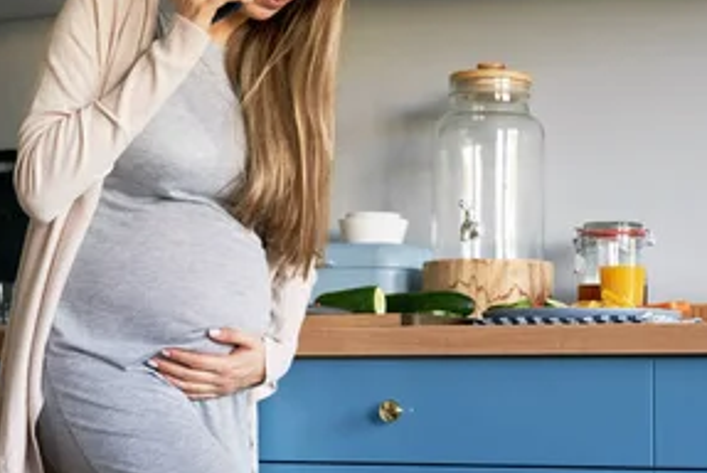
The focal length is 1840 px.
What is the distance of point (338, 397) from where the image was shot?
258 centimetres

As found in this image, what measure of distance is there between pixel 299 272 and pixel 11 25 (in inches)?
49.5

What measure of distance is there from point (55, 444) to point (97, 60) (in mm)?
500

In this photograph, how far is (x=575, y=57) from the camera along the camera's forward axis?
309 centimetres

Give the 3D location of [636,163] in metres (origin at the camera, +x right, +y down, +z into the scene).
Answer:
(0.47, -0.12, 3.02)

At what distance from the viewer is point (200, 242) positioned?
2398 millimetres

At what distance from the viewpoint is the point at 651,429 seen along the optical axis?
239cm

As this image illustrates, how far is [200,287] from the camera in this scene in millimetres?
2392

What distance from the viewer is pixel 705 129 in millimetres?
2976

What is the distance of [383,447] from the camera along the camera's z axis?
100 inches

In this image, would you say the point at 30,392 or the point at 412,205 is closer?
the point at 30,392

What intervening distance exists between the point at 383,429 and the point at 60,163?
0.60 m

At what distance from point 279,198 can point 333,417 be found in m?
0.33

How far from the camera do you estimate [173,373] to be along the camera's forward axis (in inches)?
92.8

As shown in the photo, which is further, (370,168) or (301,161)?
(370,168)

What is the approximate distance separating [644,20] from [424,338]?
82cm

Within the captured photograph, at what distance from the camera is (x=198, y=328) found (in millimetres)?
2383

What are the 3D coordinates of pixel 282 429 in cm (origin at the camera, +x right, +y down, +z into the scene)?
(-10, 27, 261)

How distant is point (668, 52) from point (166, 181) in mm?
1005

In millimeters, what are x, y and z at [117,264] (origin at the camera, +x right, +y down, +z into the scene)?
(-302, 36, 2370)

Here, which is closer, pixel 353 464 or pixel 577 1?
pixel 353 464
